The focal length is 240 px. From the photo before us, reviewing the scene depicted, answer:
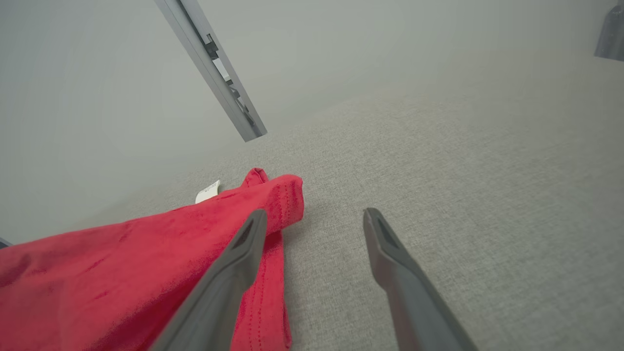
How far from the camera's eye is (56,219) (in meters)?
0.764

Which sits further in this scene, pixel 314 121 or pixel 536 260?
pixel 314 121

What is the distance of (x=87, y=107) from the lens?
566mm

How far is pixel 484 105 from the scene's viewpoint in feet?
0.696

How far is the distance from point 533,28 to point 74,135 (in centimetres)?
117.9

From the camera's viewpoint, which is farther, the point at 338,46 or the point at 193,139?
the point at 193,139

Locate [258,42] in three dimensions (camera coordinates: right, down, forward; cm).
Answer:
(-12.0, -34.2, 53.2)

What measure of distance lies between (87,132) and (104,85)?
0.148m

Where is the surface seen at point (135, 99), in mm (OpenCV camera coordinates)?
(-424, -232, 570)

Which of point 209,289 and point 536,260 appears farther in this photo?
point 536,260

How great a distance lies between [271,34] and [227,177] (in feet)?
1.352

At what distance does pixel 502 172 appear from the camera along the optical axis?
0.154m

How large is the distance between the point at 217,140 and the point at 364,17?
18.37 inches

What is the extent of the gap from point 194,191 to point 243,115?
40.8 centimetres

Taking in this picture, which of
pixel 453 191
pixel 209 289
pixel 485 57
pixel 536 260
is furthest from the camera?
pixel 485 57

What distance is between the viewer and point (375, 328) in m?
0.116

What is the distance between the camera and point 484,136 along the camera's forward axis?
183 millimetres

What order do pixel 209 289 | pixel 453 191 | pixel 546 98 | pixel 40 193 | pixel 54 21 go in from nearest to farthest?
1. pixel 209 289
2. pixel 453 191
3. pixel 546 98
4. pixel 54 21
5. pixel 40 193

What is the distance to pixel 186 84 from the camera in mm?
563

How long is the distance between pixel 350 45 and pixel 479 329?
0.604 meters

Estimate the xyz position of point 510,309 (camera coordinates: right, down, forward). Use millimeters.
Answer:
(88, 50, 103)

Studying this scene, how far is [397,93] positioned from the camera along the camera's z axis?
296 mm

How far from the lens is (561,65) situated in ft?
0.736
